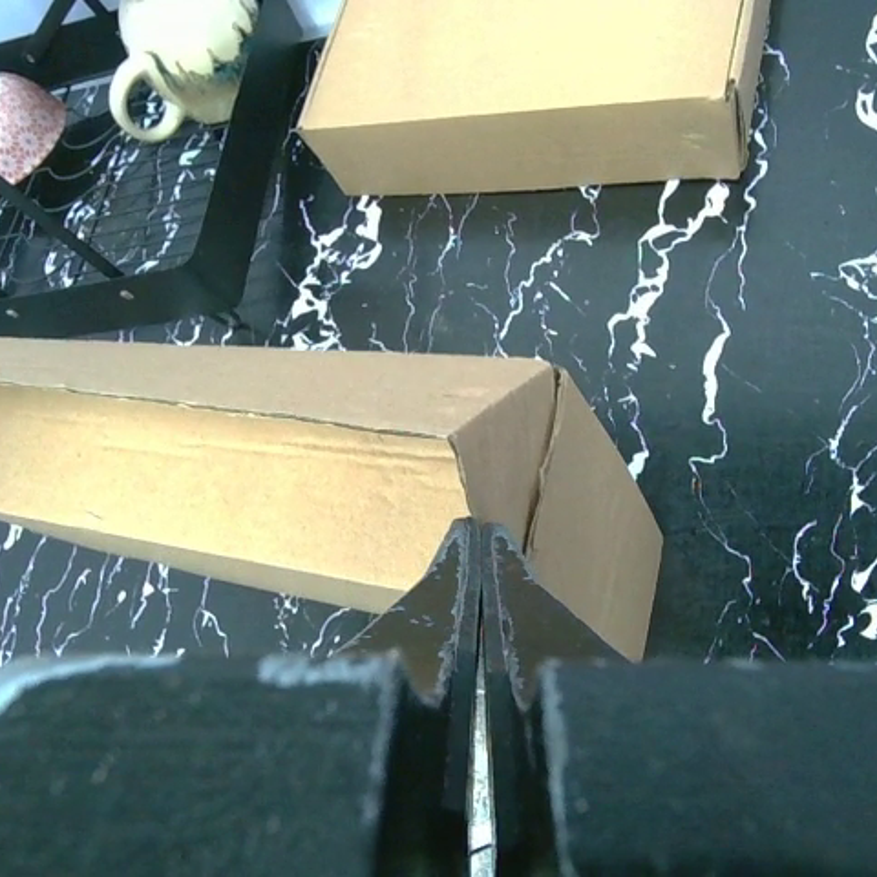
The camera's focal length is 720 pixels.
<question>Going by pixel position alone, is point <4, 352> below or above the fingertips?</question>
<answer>above</answer>
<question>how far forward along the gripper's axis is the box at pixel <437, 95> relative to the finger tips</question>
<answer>~32.9 centimetres</answer>
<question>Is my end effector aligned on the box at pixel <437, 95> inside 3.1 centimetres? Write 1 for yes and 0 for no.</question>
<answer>0</answer>
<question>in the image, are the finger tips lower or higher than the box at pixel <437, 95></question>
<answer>lower</answer>
